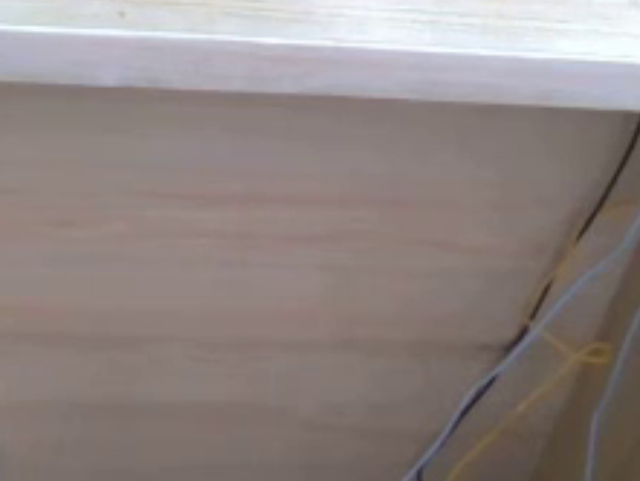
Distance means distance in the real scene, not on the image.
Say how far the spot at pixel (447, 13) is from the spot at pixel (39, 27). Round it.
Approximately 0.13 metres
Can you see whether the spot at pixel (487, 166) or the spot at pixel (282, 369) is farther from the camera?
The spot at pixel (282, 369)
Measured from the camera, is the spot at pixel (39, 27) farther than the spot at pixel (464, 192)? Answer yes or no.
No
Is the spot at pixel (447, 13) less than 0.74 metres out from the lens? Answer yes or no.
Yes
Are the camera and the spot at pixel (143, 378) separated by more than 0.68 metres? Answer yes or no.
Yes
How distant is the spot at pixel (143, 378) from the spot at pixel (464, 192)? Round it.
Approximately 0.40 metres
